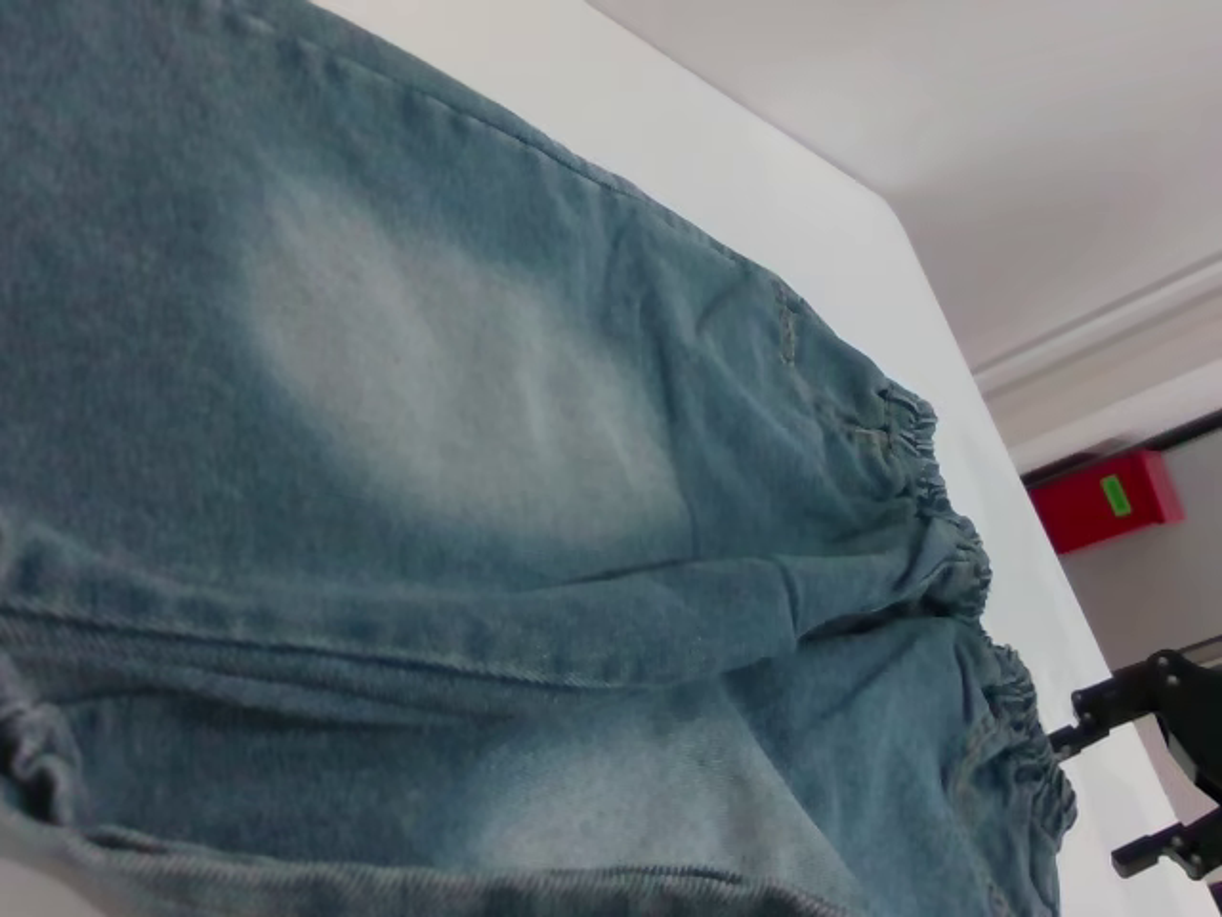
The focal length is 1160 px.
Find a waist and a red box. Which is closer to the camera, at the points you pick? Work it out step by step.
Waist: pixel (955, 574), depth ≈ 49.7 cm
Red box: pixel (1104, 503), depth ≈ 249.9 cm
Comparison: 49.7 < 249.9
Closer to the camera: waist
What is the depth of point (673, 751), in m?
0.314
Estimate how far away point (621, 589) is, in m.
0.290
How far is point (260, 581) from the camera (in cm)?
22.4
